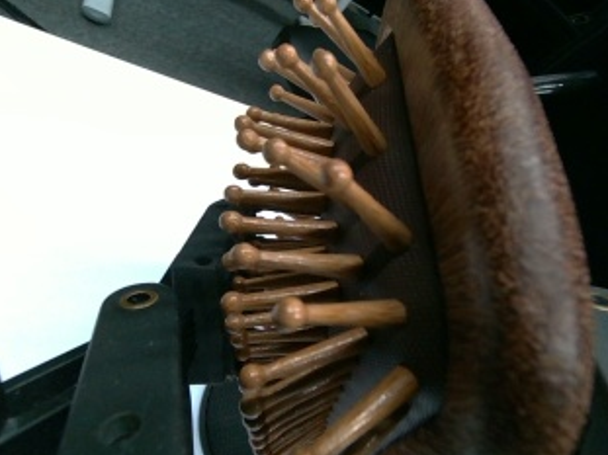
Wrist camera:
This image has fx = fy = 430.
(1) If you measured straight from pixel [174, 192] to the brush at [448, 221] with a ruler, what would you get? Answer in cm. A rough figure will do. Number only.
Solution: 24
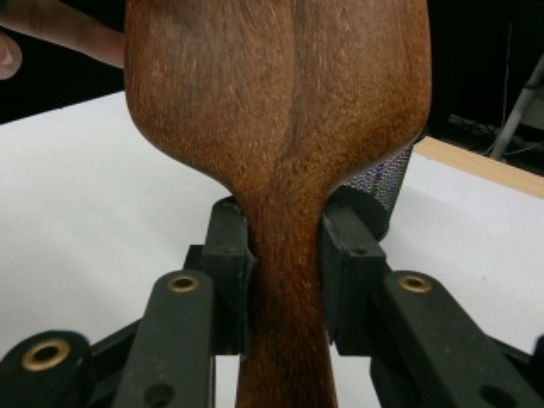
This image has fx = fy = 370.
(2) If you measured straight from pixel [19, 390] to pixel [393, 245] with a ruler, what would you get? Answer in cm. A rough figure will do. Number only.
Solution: 30
